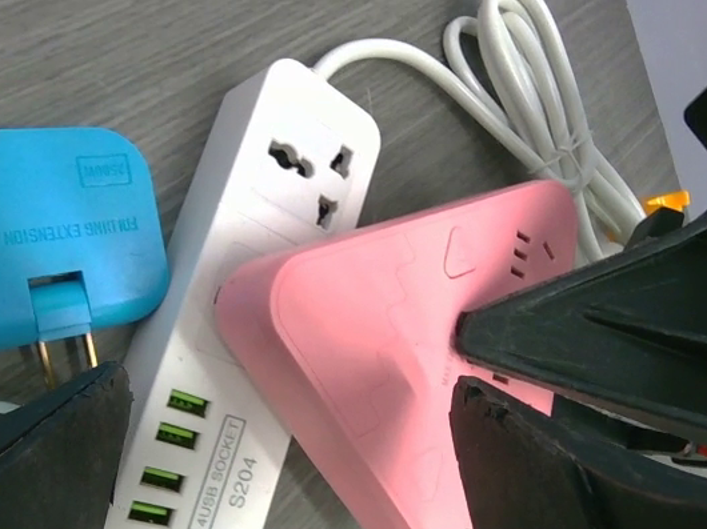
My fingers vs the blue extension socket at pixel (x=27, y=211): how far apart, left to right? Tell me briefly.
Looks like 6.8 cm left.
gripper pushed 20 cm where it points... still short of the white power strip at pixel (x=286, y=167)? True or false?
False.
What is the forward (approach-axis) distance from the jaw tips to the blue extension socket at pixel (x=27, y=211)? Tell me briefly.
3.6 cm or so.
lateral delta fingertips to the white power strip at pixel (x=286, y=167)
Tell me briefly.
0.1 cm left, approximately.
